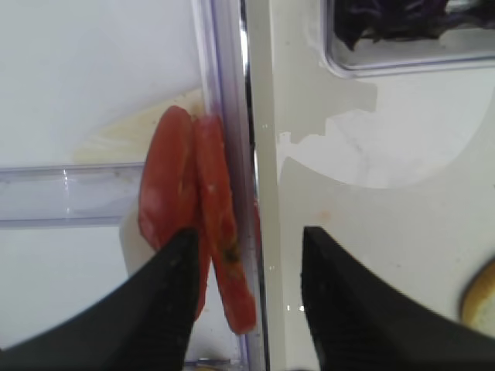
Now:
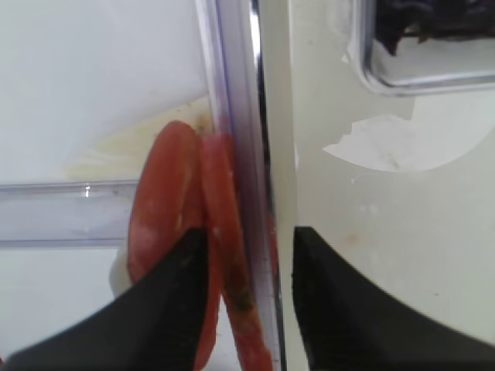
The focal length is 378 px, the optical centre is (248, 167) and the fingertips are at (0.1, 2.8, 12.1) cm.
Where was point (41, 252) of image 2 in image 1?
[43, 231]
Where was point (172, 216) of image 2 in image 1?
[175, 182]
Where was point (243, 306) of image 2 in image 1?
[230, 257]
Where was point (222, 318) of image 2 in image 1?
[210, 282]
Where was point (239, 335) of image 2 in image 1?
[227, 284]
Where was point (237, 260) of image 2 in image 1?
[227, 214]
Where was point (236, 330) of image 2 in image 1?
[223, 284]
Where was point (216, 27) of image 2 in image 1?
[211, 29]
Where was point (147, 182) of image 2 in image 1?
[153, 154]
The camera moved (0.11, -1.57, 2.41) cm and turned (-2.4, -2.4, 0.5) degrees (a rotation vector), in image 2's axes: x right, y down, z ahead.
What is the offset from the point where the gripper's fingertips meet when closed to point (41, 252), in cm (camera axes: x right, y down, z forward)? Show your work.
Same point in image 1: (43, 231)
Lens distortion: small
Without the rotation = (43, 231) rotated by (2.4, 2.4, -0.5) degrees = (65, 215)
Parallax in y = 215 - 252 = -37 px
Pixels from centre = 215 - 167 = 48 px
Depth = (focal length · move down - pixels from centre · move ahead) / parallax = (378 · (-1.57) - 48 · 2.41) / (-37) = (-593.46 - 115.68) / (-37) = -709.14 / (-37) = 19.2 cm
Right of the camera = (x - centre x) · depth / focal length = (41 - 248) · 19.2 / 378 = -10.5 cm
Down from the camera = (y - centre y) · depth / focal length = (252 - 167) · 19.2 / 378 = 4.3 cm
Offset = (right, down, depth) - fingertips = (-10.5, 4.3, 19.2) - (0.1, 2.8, 12.1) = (-10.6, 1.5, 7.1) cm
Would closing now pinch that exact spot? no
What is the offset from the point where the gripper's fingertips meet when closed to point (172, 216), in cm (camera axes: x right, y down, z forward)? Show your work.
Same point in image 1: (175, 182)
Lens distortion: small
Without the rotation = (175, 182) rotated by (2.4, 2.4, -0.5) degrees = (191, 167)
Parallax in y = 167 - 216 = -49 px
Pixels from centre = 167 - 167 = 0 px
Depth = (focal length · move down - pixels from centre · move ahead) / parallax = (378 · (-1.57) - 0 · 2.41) / (-49) = (-593.46 - 0) / (-49) = -593.46 / (-49) = 12.1 cm
Right of the camera = (x - centre x) · depth / focal length = (172 - 248) · 12.1 / 378 = -2.4 cm
Down from the camera = (y - centre y) · depth / focal length = (216 - 167) · 12.1 / 378 = 1.6 cm
Offset = (right, down, depth) - fingertips = (-2.4, 1.6, 12.1) - (0.1, 2.8, 12.1) = (-2.5, -1.2, 0.0) cm
Would closing now pinch that exact spot? maybe
